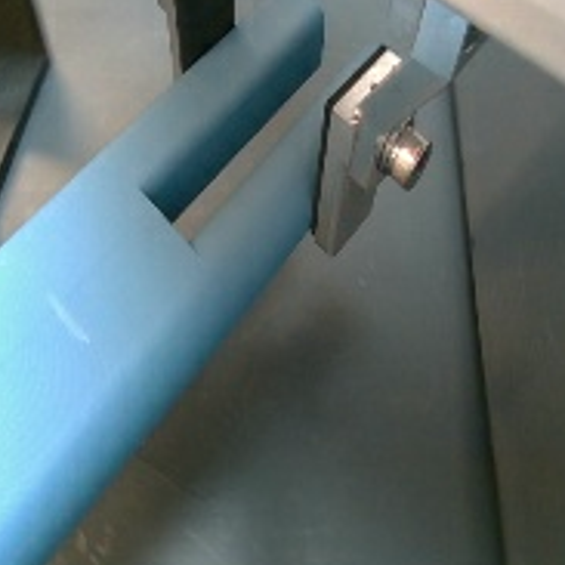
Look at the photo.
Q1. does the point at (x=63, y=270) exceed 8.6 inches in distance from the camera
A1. No.

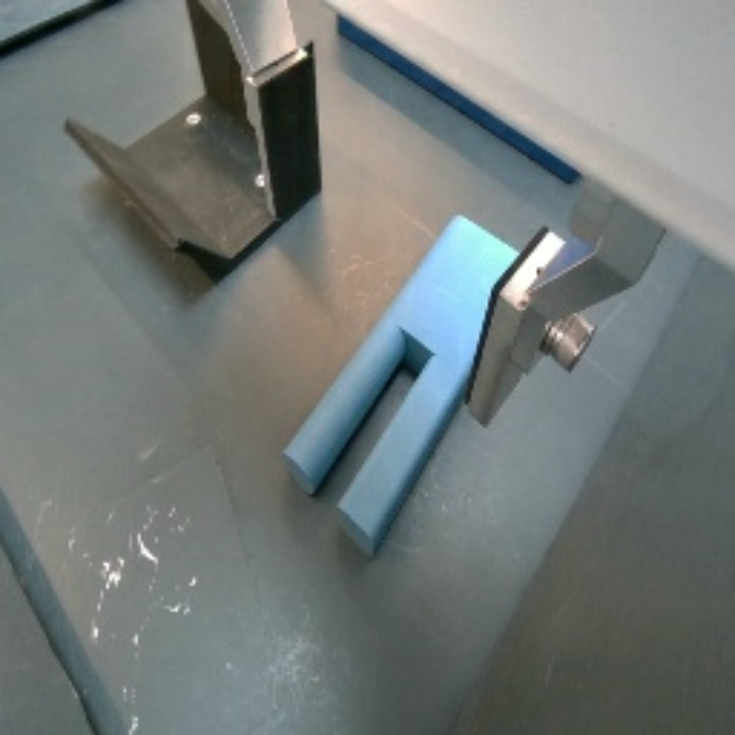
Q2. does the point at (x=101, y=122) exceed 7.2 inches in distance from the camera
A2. Yes.

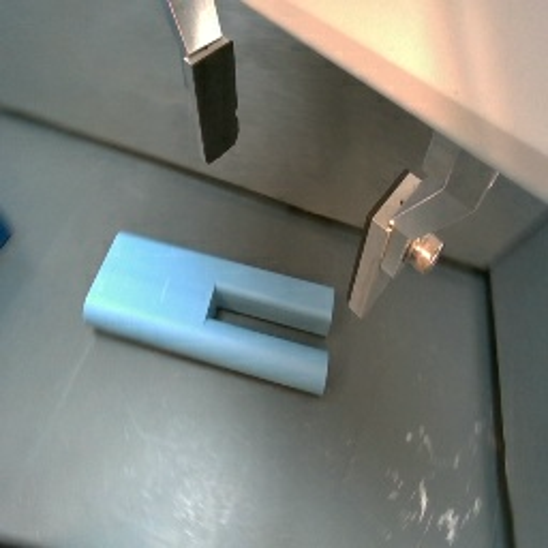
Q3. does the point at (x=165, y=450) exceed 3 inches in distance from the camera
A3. Yes.

